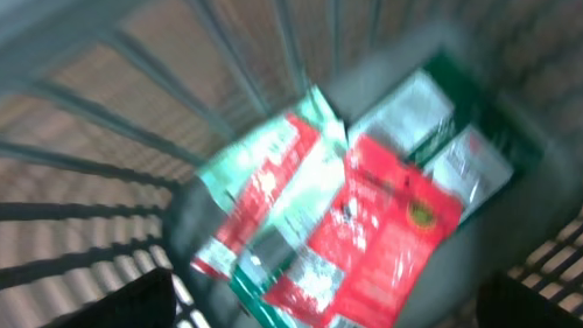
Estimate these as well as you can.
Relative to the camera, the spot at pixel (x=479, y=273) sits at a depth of 0.326 metres.
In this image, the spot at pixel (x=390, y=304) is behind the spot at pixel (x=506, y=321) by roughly 0.232 metres.
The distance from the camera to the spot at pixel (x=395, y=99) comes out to 0.348 metres.
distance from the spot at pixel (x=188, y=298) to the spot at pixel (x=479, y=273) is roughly 0.255 metres
